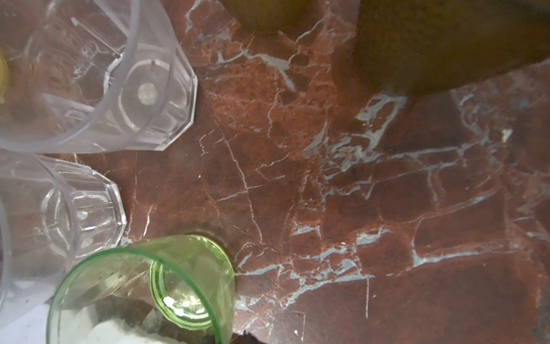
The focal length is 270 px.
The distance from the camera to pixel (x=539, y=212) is 16.5 cm.
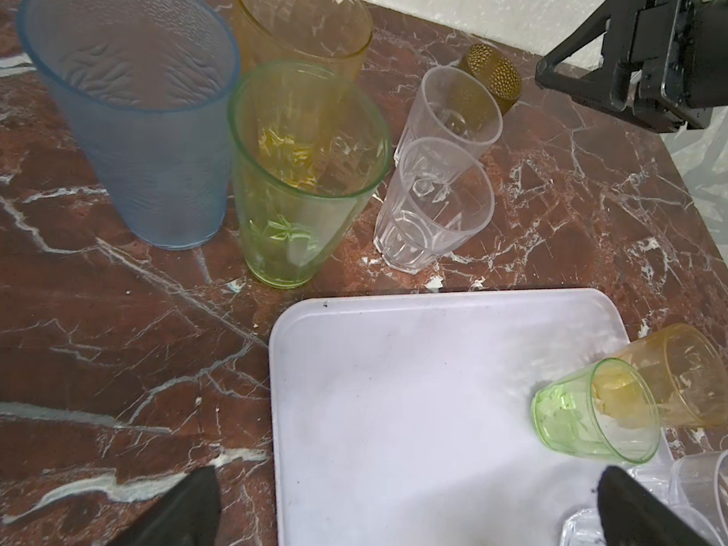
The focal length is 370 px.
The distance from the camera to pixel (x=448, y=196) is 33.8 cm.
